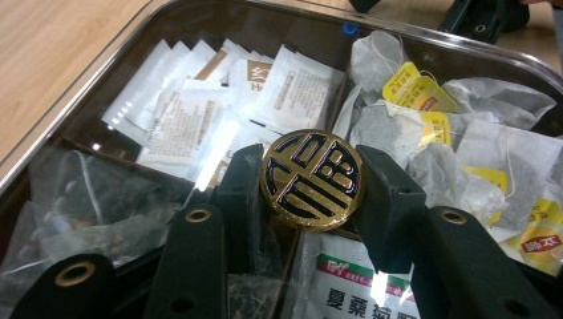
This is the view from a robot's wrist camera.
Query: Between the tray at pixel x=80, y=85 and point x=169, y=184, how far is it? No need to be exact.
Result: 0.07 meters
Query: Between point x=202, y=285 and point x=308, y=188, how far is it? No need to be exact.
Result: 0.04 meters
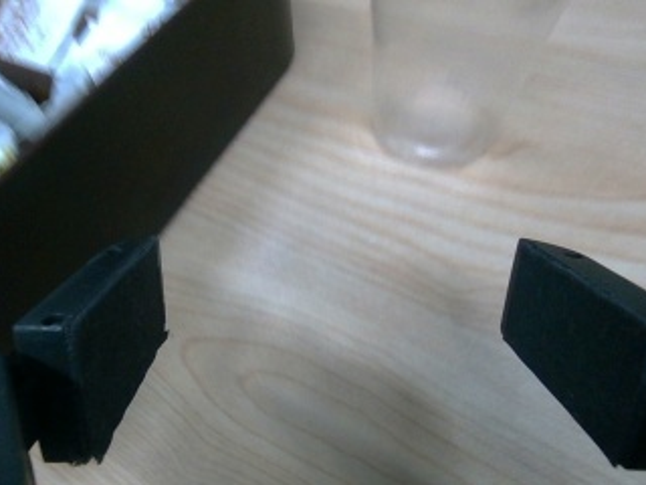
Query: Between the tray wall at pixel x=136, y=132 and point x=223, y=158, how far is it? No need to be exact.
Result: 0.05 meters
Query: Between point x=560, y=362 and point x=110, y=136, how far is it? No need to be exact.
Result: 0.12 meters
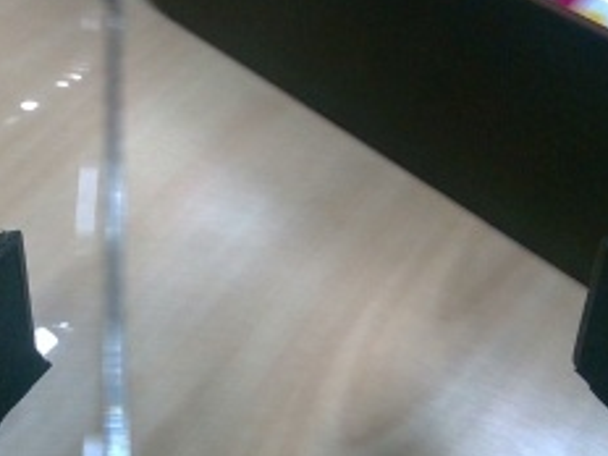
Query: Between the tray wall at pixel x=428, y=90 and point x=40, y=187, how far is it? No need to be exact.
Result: 0.11 meters
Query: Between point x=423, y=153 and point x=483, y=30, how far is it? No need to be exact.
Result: 0.04 meters
